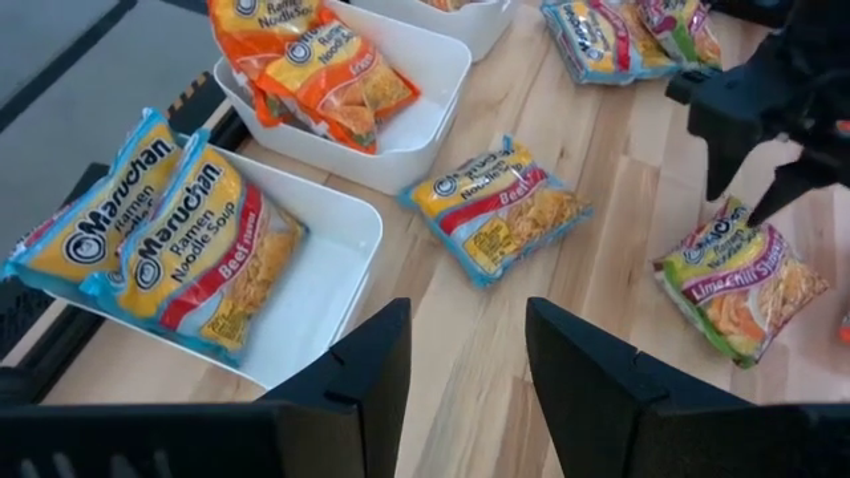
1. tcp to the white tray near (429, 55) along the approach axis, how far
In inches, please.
14.0
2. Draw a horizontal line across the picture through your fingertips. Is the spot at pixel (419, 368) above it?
no
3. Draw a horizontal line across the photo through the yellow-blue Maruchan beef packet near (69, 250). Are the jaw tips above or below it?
below
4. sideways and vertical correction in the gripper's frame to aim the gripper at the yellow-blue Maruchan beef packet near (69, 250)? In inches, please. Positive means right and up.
[-8.9, -1.4]
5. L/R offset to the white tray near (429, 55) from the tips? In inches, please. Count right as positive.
-0.4
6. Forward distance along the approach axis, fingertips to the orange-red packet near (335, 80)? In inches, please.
11.6
